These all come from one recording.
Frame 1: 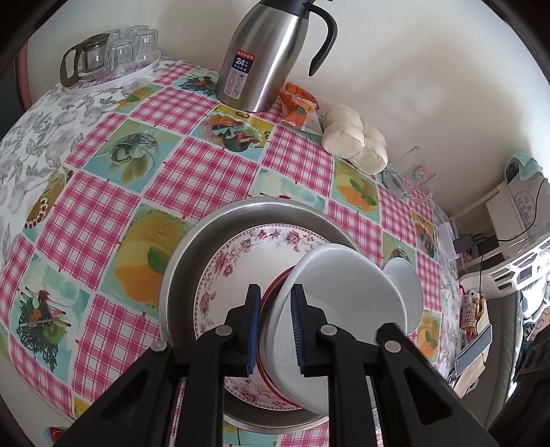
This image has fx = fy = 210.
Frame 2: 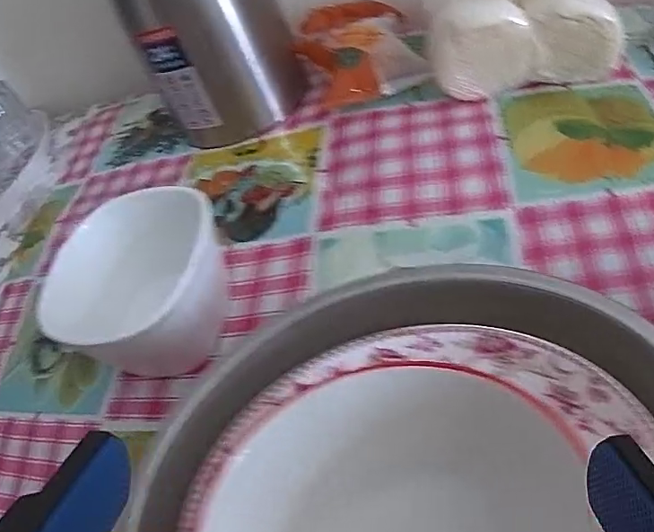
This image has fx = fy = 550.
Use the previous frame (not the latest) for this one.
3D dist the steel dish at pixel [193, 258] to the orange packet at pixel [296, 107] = 334mm
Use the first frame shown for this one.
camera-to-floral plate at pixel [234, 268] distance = 195mm
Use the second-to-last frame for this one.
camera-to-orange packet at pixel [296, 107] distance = 343mm
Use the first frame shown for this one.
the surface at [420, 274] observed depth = 365mm
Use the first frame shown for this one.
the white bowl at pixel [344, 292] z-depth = 157mm
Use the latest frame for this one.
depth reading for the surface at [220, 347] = 317mm
